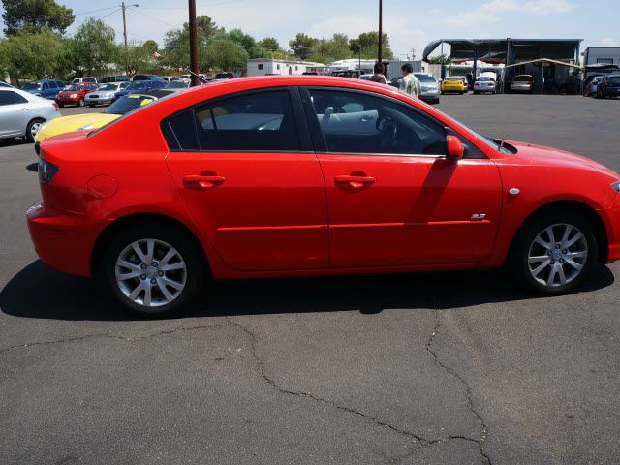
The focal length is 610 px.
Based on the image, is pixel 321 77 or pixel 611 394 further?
pixel 321 77

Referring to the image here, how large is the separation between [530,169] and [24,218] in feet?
19.9

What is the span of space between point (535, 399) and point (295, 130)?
2359mm

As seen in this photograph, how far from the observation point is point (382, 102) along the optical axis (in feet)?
14.7

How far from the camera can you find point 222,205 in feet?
13.9

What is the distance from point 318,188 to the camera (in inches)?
168

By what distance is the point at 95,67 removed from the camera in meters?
60.8

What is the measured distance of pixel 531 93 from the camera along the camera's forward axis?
50.1 m

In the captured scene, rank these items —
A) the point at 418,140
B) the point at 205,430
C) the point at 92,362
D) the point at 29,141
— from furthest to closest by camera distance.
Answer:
the point at 29,141, the point at 418,140, the point at 92,362, the point at 205,430

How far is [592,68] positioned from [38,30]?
6173cm

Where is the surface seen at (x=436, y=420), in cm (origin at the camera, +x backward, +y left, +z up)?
(-314, -65, -97)

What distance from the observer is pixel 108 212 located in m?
4.19

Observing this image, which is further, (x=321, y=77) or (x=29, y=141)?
(x=29, y=141)

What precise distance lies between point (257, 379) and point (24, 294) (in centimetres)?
248

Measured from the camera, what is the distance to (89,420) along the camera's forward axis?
3.17 metres

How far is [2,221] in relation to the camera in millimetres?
7508

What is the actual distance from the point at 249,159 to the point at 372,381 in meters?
1.74

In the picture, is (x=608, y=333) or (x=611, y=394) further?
(x=608, y=333)

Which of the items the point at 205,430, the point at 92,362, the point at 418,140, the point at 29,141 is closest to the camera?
the point at 205,430

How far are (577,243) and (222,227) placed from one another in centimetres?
274

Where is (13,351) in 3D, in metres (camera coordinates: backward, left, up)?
(-3.98, 1.94, -0.77)

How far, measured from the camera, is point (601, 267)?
547cm

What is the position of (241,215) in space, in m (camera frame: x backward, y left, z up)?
(-4.27, 0.48, 0.12)
